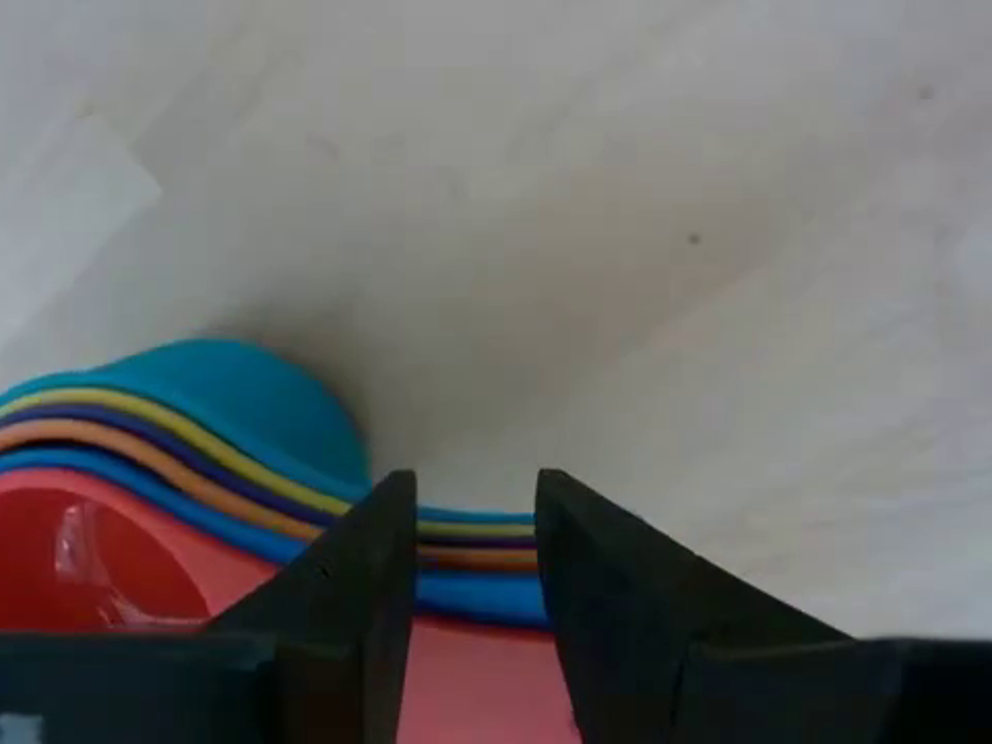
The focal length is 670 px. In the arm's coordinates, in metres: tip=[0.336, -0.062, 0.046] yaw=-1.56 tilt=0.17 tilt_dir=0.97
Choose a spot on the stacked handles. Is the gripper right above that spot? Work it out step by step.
Stacked handles: pixel (472, 548)
Where the gripper would land: (485, 402)
Offset right in the picture ≈ 0.000 m
Offset up in the picture ≈ -0.007 m
Picture right, in the arm's axes = (cos(yaw), sin(yaw)) = (cos(-1.56), sin(-1.56)) = (0.011, -1.000)
Picture up, in the arm's axes = (-sin(yaw), cos(yaw)) = (1.000, 0.011)
Move = offset right × picture right + offset up × picture up = 0.000 × (0.011, -1.000) + (-0.007) × (1.000, 0.011) = (-0.007, 0.000) m
Goal = tip + move = (0.336, -0.062) + (-0.007, 0.000) = (0.329, -0.062) m
Length of the move = √((-0.007)² + 0.000²) = 0.007 m
Lined up (within 0.02 m)? 0.007 < 0.02, so yes
